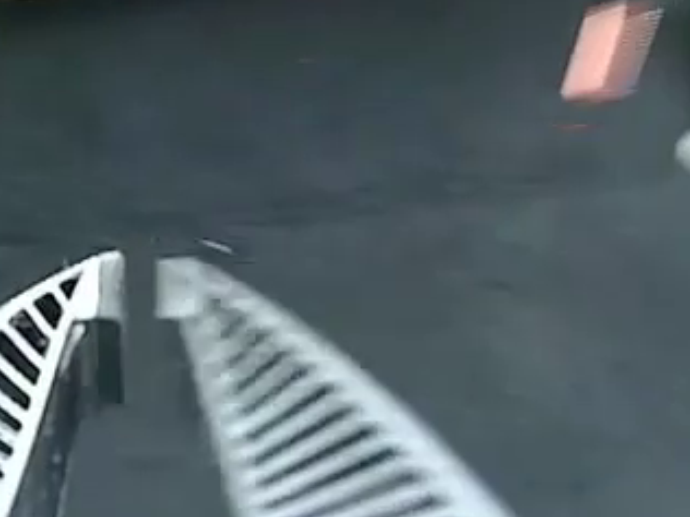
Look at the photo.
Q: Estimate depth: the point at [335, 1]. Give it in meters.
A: Looks like 0.479 m.
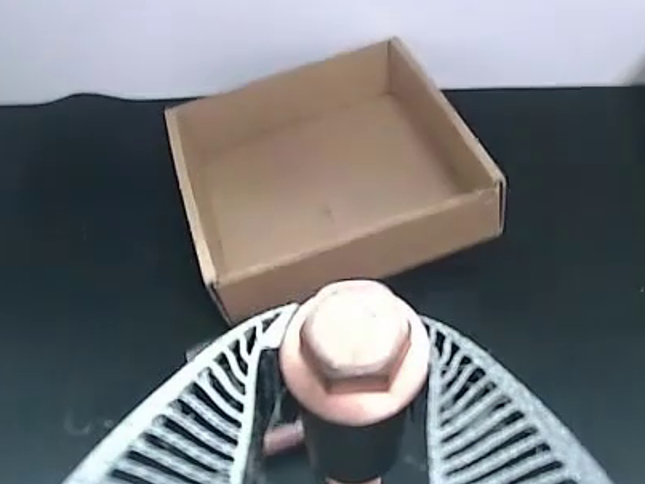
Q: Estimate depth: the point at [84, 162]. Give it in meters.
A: Looks like 0.505 m.
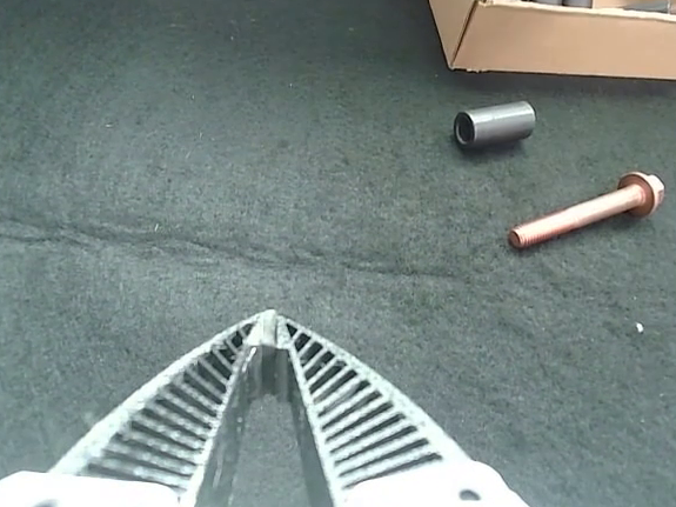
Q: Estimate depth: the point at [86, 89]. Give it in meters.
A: Looks like 0.219 m.
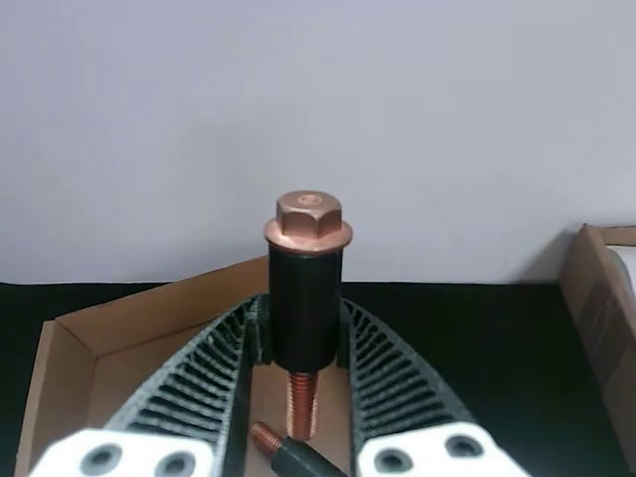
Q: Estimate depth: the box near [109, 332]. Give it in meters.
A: Looks like 0.274 m.
